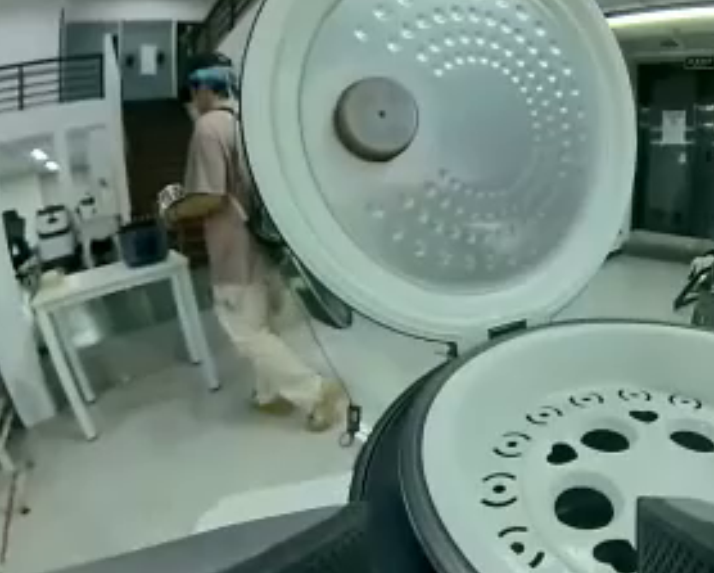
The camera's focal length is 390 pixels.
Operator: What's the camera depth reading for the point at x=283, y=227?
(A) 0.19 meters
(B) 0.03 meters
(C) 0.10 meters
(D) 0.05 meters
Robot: A
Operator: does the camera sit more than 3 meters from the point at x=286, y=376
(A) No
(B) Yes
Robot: A
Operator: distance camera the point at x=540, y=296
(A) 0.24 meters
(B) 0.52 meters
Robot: A
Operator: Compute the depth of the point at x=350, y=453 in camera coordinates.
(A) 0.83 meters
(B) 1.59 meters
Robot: B
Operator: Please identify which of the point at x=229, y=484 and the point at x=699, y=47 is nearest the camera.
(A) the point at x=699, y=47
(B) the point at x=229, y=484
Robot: B
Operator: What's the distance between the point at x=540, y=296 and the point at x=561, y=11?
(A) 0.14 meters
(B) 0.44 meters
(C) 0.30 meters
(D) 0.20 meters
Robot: D
